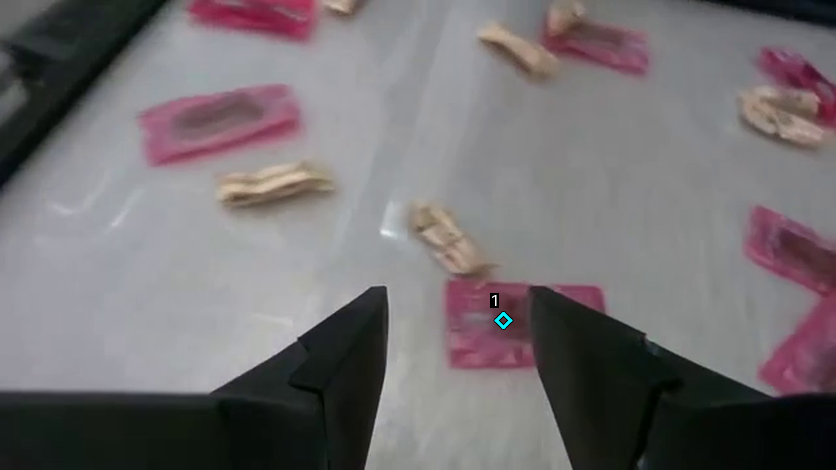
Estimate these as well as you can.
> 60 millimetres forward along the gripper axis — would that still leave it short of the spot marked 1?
yes
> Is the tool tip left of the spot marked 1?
yes
